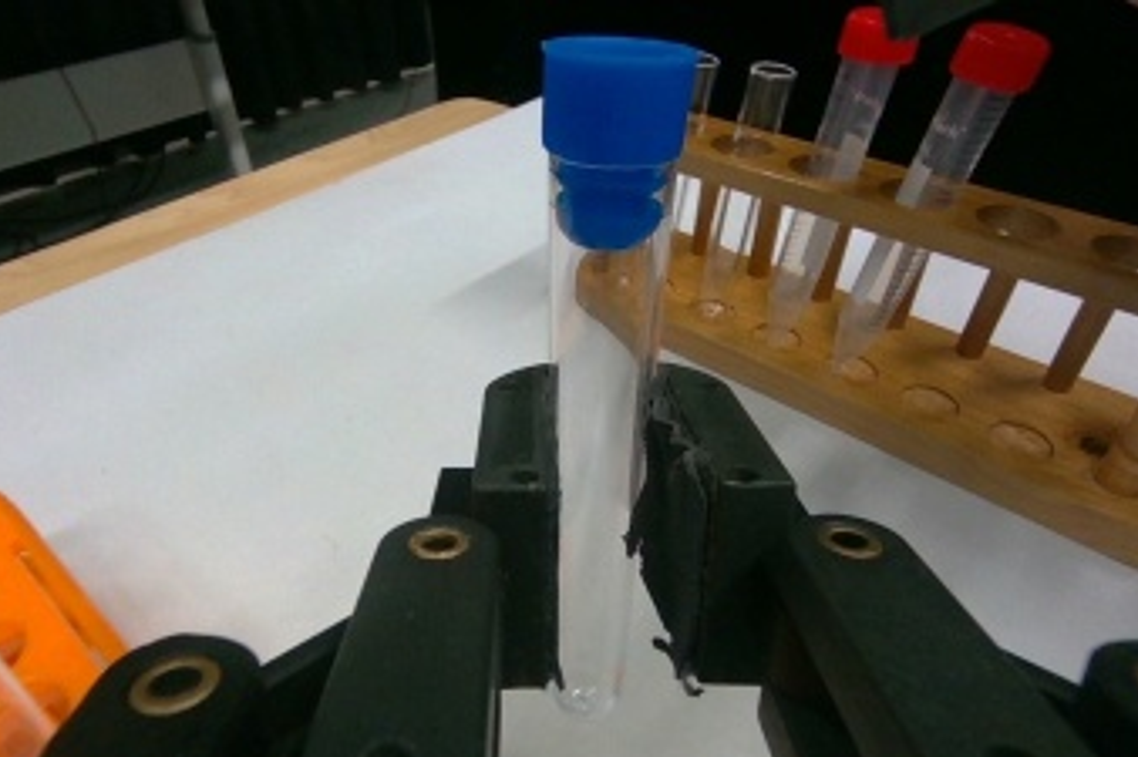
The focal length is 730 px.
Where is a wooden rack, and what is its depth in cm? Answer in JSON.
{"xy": [1075, 452], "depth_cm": 24.2}
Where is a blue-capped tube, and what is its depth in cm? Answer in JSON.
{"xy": [617, 79], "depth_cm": 6.2}
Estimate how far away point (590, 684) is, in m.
0.11
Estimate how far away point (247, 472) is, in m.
0.26
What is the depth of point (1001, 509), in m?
0.24
